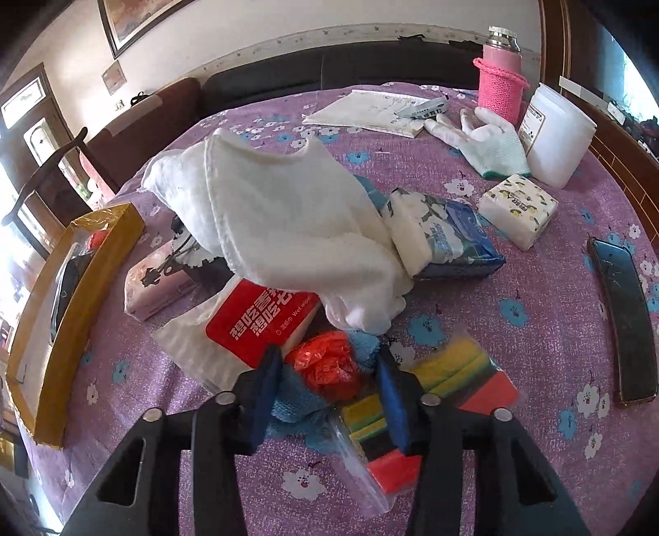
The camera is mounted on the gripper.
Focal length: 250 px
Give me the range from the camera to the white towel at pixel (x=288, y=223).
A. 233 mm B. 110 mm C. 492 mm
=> B
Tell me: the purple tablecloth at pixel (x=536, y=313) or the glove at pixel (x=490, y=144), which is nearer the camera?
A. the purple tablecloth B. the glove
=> A
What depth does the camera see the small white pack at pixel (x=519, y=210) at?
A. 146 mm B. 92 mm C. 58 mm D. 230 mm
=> A
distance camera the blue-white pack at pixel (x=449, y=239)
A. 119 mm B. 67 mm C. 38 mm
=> A
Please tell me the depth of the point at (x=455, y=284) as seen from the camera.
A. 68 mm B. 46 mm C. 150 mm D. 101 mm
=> C
